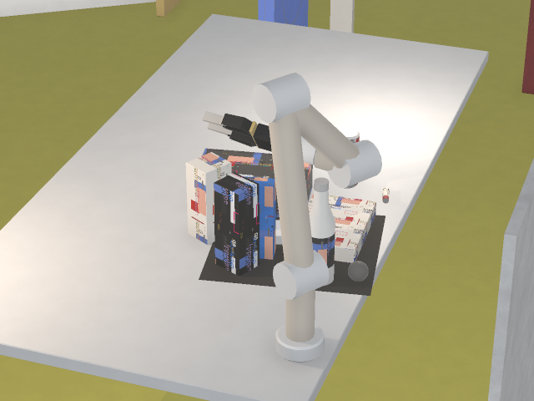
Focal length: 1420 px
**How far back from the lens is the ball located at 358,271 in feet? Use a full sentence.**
From where the picture was taken, the ball located at 358,271 is about 9.5 ft away.

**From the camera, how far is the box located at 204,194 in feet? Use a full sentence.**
The z-distance from the camera to the box located at 204,194 is 9.8 ft.

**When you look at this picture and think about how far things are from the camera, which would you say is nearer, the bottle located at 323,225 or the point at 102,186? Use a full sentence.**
The nearer to the camera, of the bottle located at 323,225 and the point at 102,186, is the bottle located at 323,225.

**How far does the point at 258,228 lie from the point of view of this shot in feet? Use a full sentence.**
In this image, the depth of the point at 258,228 is roughly 9.7 ft.

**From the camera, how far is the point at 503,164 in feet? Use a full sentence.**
The point at 503,164 appears at a camera distance of 16.4 ft.

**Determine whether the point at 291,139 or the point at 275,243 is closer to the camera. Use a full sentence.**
Of the point at 275,243 and the point at 291,139, the one nearer the lens is the point at 291,139.

